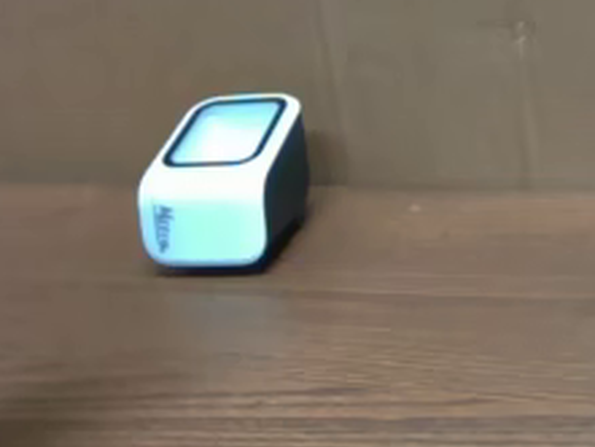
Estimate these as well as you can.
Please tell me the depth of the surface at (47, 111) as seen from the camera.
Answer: 83.5 centimetres.
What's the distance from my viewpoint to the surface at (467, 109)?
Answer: 63.1 centimetres.
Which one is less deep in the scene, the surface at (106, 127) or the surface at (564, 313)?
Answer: The surface at (564, 313).
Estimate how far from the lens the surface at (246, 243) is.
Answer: 58.1 centimetres.
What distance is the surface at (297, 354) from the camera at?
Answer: 49.1 centimetres.
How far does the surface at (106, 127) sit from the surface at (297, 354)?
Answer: 38.8 centimetres.
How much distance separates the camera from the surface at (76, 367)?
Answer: 53.0 centimetres.
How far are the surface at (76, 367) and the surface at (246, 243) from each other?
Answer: 12.6 centimetres.
